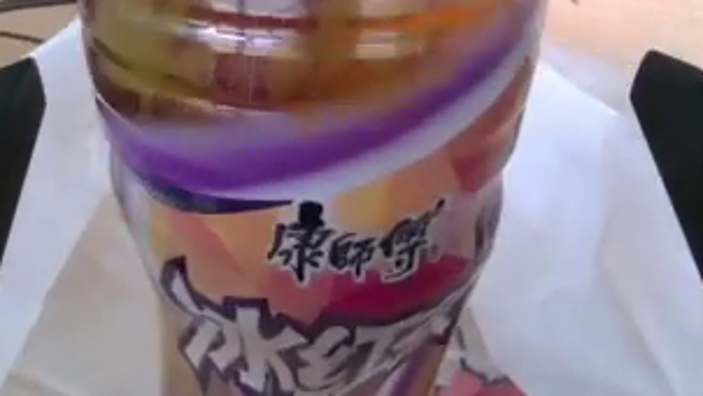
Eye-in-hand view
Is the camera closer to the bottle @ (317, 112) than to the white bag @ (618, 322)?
yep
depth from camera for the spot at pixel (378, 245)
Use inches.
4.0 in
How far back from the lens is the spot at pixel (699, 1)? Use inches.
15.2 in
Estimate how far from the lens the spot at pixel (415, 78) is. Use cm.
9.1 cm
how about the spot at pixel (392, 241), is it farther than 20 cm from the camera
nope
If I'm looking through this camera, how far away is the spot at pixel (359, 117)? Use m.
0.091 m
